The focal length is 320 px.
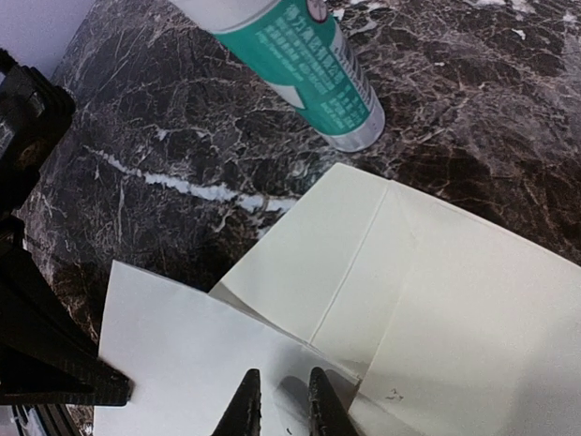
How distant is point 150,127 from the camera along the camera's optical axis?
16.8cm

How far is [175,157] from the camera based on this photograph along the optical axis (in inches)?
5.93

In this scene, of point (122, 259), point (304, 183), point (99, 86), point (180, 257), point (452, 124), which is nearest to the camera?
point (452, 124)

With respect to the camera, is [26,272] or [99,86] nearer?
[26,272]

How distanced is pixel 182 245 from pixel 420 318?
0.333 feet

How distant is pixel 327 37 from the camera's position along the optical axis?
0.198 feet

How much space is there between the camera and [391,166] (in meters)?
0.099

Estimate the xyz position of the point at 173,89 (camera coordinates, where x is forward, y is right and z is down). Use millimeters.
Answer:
(165, -66, -73)

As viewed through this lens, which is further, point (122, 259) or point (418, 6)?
point (122, 259)

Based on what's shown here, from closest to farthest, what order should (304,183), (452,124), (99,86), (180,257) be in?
1. (452,124)
2. (304,183)
3. (180,257)
4. (99,86)

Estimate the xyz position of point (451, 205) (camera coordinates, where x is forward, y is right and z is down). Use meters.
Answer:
(0.085, 0.047, -0.004)

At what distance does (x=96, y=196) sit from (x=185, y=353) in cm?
13.5

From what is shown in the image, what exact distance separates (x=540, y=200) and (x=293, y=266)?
0.270 feet

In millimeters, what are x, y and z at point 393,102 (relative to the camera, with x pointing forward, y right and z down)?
(103, 36, -40)

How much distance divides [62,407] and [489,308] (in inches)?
11.27

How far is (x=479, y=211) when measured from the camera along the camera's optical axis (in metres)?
0.084

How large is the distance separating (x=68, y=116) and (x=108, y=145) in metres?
0.117

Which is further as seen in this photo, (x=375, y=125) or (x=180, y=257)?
(x=180, y=257)

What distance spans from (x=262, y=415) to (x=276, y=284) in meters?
0.048

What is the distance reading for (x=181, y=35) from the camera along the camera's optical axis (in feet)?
0.580

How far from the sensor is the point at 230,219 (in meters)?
0.126

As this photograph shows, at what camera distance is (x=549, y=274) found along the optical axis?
6.9 centimetres

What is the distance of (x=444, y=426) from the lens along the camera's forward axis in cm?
7.4
